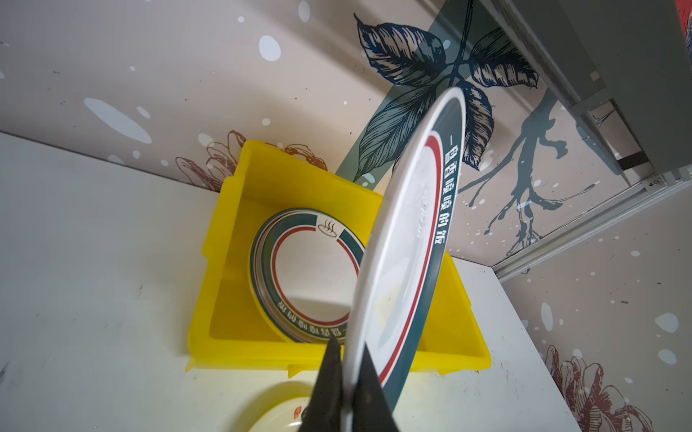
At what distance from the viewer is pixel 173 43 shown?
249 millimetres

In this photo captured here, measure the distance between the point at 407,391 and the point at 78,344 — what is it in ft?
1.185

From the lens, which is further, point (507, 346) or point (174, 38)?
point (507, 346)

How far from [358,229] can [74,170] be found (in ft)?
1.273

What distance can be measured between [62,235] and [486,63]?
0.514 metres

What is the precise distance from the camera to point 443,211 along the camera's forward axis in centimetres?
21.7

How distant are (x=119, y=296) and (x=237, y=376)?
5.32 inches

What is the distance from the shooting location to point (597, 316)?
0.573 metres

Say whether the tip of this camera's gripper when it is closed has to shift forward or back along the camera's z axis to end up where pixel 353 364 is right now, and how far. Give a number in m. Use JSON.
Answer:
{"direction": "back", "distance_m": 0.021}

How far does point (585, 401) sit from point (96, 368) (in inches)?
35.03

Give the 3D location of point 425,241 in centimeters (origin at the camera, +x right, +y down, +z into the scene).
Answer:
(7.0, 2.5, 21.1)

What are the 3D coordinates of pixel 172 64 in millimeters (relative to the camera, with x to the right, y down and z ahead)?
(-185, -147, 261)

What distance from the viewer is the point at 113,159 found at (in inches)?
12.54

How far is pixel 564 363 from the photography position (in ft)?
1.977

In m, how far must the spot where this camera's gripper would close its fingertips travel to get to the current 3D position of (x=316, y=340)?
0.204

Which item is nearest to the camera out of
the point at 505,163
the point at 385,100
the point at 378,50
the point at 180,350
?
the point at 180,350

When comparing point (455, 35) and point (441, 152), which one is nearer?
point (441, 152)

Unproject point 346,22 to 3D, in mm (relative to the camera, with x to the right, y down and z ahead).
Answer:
(2, -191, 263)

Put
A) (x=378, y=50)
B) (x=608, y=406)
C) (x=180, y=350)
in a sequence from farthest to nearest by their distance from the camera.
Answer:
1. (x=608, y=406)
2. (x=378, y=50)
3. (x=180, y=350)

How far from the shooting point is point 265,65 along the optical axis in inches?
10.99

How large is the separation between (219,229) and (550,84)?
0.932 feet

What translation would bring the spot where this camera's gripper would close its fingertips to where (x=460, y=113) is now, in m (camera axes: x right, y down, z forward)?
(0.068, -0.103, 0.047)

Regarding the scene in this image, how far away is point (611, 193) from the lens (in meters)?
0.571

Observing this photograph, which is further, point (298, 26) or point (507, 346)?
point (507, 346)

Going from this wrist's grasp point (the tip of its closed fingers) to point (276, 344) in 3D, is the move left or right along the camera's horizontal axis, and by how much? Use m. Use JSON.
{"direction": "left", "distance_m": 0.053}

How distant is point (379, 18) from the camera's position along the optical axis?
266 millimetres

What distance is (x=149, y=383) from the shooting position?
0.211 meters
